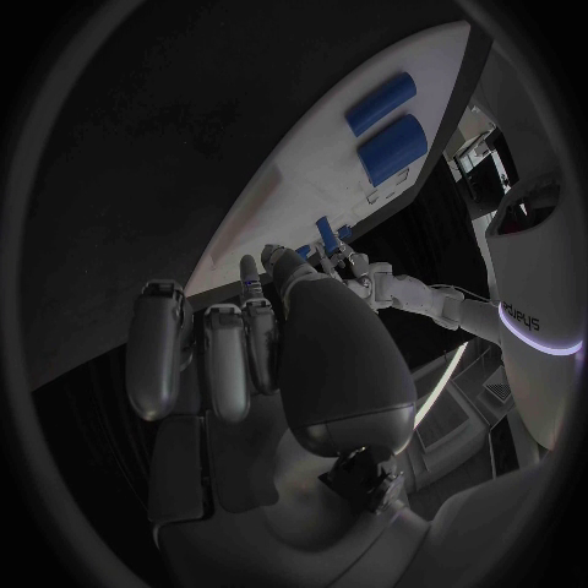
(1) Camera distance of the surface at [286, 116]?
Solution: 0.071 m from the camera.
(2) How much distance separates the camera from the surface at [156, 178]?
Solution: Around 0.061 m.
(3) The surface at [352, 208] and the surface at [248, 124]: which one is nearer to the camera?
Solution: The surface at [248, 124] sits closer.
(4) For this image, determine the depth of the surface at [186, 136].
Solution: Looks like 0.054 m.
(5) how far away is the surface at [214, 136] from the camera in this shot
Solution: Close to 0.063 m.
